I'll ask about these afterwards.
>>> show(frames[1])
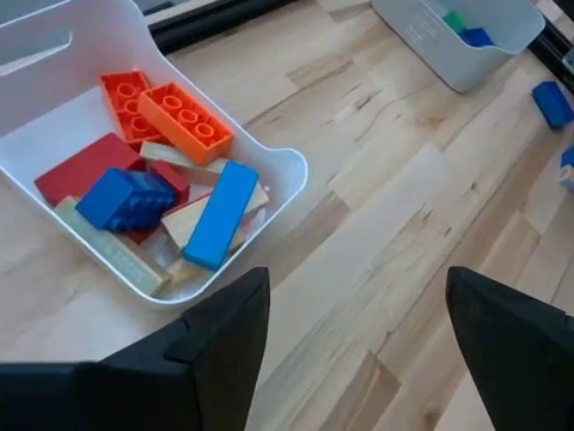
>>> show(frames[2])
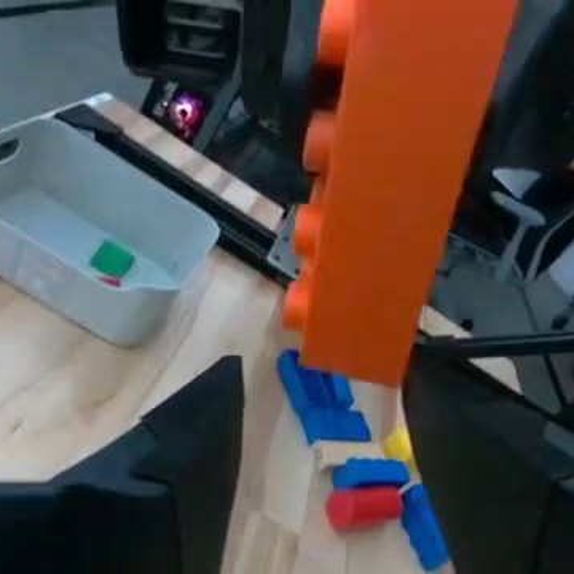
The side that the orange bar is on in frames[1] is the left.
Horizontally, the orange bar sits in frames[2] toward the right.
